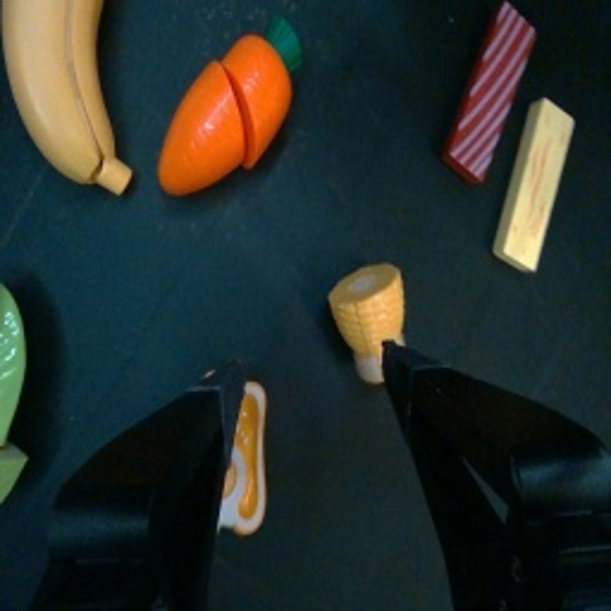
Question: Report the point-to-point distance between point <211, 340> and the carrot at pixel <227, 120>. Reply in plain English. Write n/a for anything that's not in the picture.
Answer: Straight-line distance, point <211, 340> to the carrot at pixel <227, 120>: 3.4 inches.

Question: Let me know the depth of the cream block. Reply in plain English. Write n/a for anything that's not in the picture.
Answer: The depth at the cream block is 9.1 inches.

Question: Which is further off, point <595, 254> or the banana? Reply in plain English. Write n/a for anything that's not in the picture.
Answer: Between point <595, 254> and the banana, the object deeper in the scene is point <595, 254>.

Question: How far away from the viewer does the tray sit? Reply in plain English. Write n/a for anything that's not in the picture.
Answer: n/a

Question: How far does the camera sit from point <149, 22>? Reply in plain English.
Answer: Point <149, 22> appears at a camera distance of 7.3 inches.

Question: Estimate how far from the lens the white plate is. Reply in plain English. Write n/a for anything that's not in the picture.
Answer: n/a

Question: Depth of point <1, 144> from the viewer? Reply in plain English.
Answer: Point <1, 144> has a depth from the camera of 7.0 inches.

